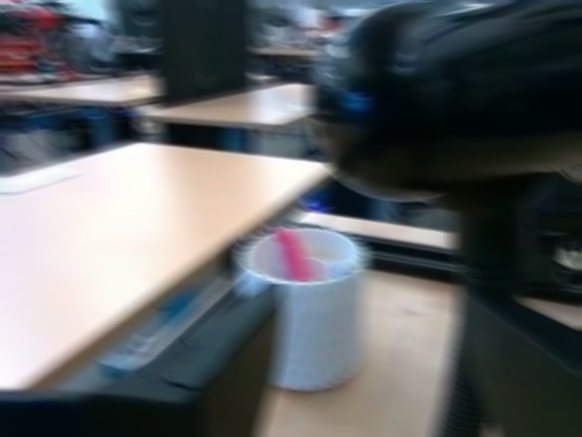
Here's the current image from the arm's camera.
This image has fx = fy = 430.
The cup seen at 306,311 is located 25.4cm from the end effector's fingertips.
